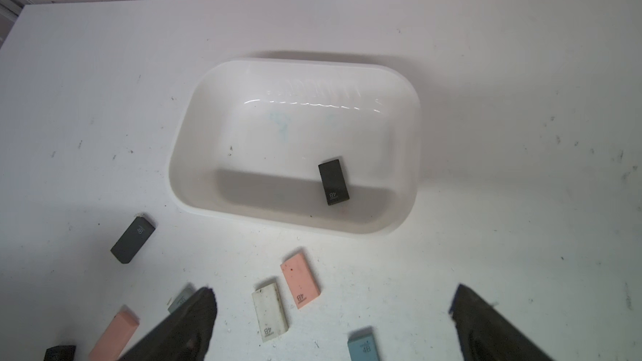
Looking down the gripper's axis, how far ahead of the tips is the storage box located at <194, 126> in centimetres? Digits only.
19.7
Am I to the right of the storage box located at <194, 126>, meaning I should slide left?
Yes.
